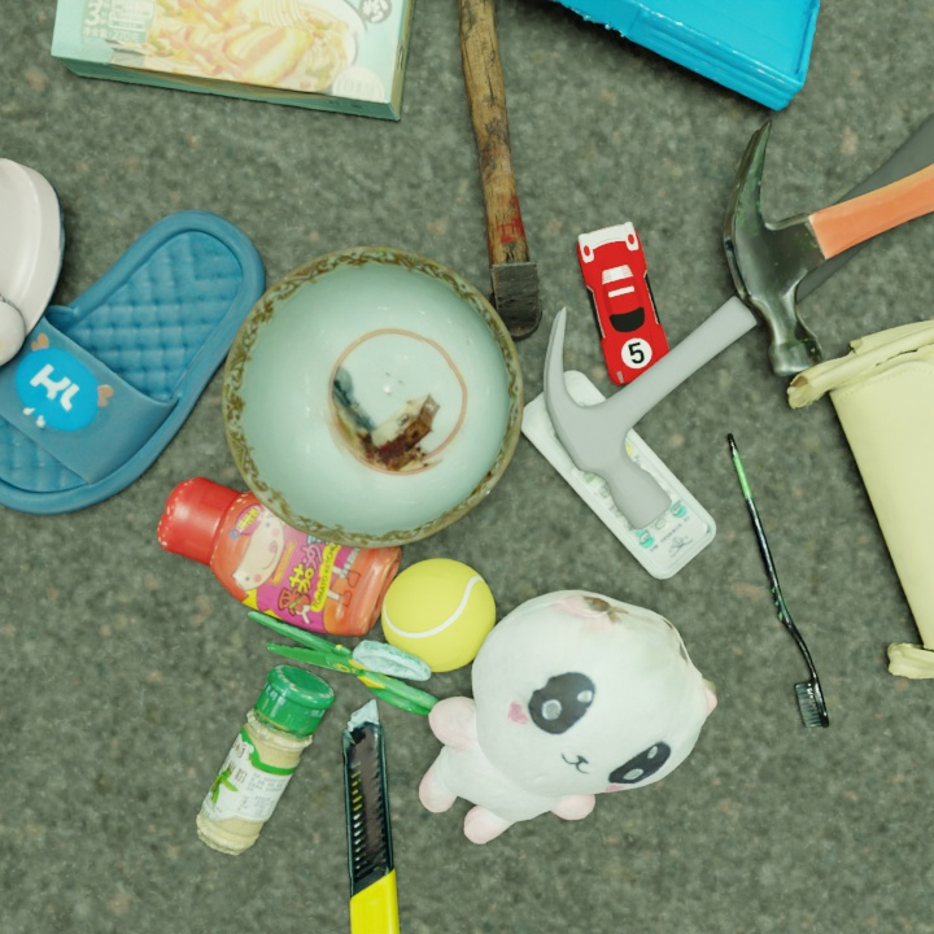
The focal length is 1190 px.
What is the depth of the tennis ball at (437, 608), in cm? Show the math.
Edges: (392, 582), (484, 639)
Actual size ≈ 6.3 cm
Apparent size = √((484 − 392)² + (639 − 582)²) = 108 px
Depth = focal length × actual size ÷ apparent size = 1190 × 6.3 ÷ 108 = 69.4 cm
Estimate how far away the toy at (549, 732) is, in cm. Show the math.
Edges: (430, 711), (712, 711)
Actual size ≈ 16.1 cm
Apparent size = 712 − 430 = 282 px
Depth = focal length × actual size ÷ apparent size = 1190 × 16.1 ÷ 282 = 67.9 cm
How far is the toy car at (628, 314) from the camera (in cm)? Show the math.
Edges: (597, 229), (636, 378)
Actual size ≈ 9.1 cm
Apparent size = √((636 − 597)² + (378 − 229)²) = 154 px
Depth = focal length × actual size ÷ apparent size = 1190 × 9.1 ÷ 154 = 70.3 cm
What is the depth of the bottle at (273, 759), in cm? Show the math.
Edges: (309, 672), (213, 849)
Actual size ≈ 11.9 cm
Apparent size = √((309 − 213)² + (849 − 672)²) = 201 px
Depth = focal length × actual size ÷ apparent size = 1190 × 11.9 ÷ 201 = 70.5 cm
